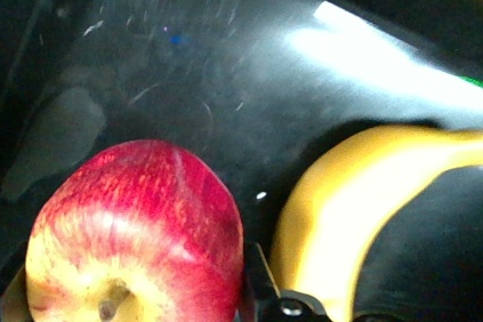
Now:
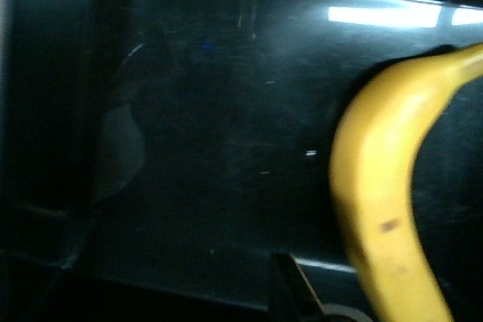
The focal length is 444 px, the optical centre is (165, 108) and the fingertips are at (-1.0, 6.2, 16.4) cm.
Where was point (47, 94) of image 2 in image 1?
out of view
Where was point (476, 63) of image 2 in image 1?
[472, 151]
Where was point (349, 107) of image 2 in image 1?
[322, 160]
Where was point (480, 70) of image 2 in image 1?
[472, 159]
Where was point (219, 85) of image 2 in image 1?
[183, 92]
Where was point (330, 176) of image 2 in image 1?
[278, 229]
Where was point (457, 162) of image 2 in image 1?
[407, 245]
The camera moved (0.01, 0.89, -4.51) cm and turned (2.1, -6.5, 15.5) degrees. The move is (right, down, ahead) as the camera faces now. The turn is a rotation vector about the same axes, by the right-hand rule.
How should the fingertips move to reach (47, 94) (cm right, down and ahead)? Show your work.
In image 1: out of view, so can't triangulate
Depth ~ 23.9 cm
Right of the camera = (x - centre x) * depth / focal length = (47 - 165) * 23.9 / 444 = -6.4 cm
Down from the camera = (y - centre y) * depth / focal length = (94 - 108) * 23.9 / 444 = -0.8 cm
Offset = (right, down, depth) - fingertips = (-6.4, -0.8, 23.9) - (-1.0, 6.2, 16.4) = (-5.4, -7.0, 7.5) cm
Is that point where the fingertips would close? no
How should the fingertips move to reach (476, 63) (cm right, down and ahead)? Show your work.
In image 1: (472, 151)
Lens distortion: small
Without the rotation = (472, 151) rotated by (-2.1, 6.5, -15.5) degrees = (556, 73)
Parallax in x = 556 - 476 = 80 px
Pixels from centre = 556 - 165 = 391 px
Depth = (focal length * move right - pixels from centre * move ahead) / parallax = (444 * 0.01 - 391 * (-4.51)) / 80 = (4.44 - (-1763.41)) / 80 = 1767.85 / 80 = 22.1 cm
Right of the camera ~ 15.7 cm
Down from the camera ~ -2.3 cm
Offset = (right, down, depth) - fingertips = (15.7, -2.3, 22.1) - (-1.0, 6.2, 16.4) = (16.7, -8.5, 5.7) cm
Is that point where the fingertips would close? no
